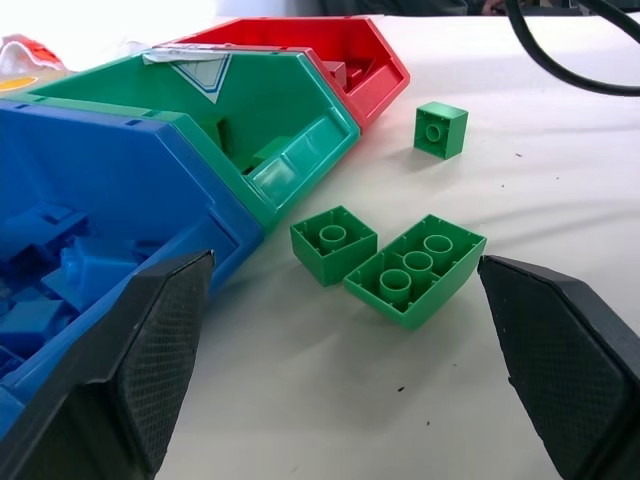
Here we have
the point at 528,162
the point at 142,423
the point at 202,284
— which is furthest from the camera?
the point at 528,162

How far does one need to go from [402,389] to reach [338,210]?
0.094 m

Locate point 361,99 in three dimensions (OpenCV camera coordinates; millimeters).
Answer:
(30, -102, 284)

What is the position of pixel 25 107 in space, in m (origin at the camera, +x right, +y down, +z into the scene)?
(-0.152, -0.069, 0.201)

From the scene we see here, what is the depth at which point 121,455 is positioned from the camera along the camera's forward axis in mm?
61

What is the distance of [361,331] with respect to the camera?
16.8cm

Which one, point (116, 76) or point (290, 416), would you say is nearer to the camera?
point (290, 416)

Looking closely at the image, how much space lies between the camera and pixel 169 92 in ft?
1.016

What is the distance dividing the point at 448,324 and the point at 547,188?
0.125m

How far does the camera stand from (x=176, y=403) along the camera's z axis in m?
0.076

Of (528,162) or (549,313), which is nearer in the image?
(549,313)

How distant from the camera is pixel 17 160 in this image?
0.698 feet

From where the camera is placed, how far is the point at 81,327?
12.5 centimetres

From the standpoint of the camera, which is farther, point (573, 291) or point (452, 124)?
point (452, 124)

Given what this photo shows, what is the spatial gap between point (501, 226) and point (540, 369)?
14.9 cm

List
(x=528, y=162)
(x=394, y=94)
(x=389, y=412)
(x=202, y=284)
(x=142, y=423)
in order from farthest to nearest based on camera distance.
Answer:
1. (x=394, y=94)
2. (x=528, y=162)
3. (x=389, y=412)
4. (x=202, y=284)
5. (x=142, y=423)

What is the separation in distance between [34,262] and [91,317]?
0.112 meters

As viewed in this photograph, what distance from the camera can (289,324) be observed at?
6.90 inches

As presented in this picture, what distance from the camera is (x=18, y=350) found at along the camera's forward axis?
14.1cm

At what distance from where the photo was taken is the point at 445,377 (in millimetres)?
147

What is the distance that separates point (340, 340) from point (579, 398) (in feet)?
0.351

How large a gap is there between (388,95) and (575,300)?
270 millimetres

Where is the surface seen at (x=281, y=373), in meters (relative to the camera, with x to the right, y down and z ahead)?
(-0.015, 0.052, 0.156)
